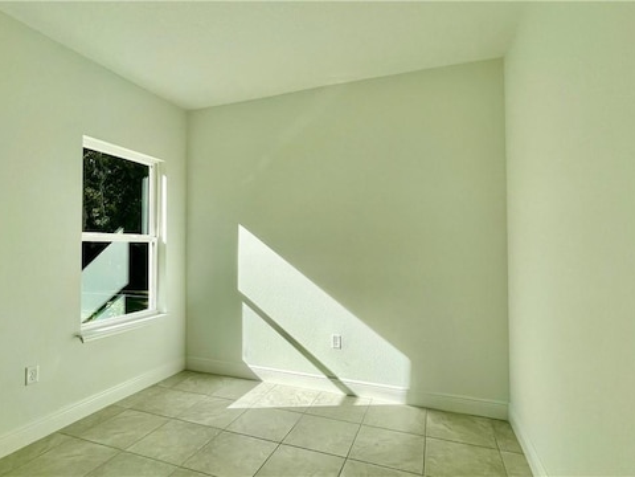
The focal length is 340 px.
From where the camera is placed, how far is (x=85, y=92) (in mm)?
2456

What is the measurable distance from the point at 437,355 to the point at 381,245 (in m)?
0.95

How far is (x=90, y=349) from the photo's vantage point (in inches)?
98.0

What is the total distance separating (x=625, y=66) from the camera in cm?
105

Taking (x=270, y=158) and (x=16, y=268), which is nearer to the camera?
(x=16, y=268)

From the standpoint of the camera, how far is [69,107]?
2347 mm

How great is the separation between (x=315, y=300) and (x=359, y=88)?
1876 millimetres

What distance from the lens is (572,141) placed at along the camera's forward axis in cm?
141

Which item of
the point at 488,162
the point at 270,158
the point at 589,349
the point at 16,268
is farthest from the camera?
the point at 270,158

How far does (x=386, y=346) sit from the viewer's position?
277 cm

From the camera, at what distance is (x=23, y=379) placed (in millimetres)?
2052

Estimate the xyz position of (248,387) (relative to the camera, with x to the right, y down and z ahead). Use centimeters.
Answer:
(-64, 136, 303)

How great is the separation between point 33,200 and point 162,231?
1.19m

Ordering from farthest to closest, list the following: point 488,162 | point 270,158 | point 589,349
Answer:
point 270,158 → point 488,162 → point 589,349

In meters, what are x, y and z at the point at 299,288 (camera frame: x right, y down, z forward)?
(-0.17, 0.45, 3.03)

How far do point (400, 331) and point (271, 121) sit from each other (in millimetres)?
2205

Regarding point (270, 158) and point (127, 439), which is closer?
point (127, 439)

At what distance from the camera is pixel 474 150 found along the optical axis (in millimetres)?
2591

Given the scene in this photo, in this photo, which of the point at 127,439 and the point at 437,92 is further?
the point at 437,92

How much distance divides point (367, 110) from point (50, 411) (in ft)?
10.6

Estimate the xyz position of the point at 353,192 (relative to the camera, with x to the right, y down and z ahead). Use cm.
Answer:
(30, -39, 289)

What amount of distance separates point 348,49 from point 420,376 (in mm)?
2539

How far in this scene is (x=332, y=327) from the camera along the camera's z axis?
2.92 m
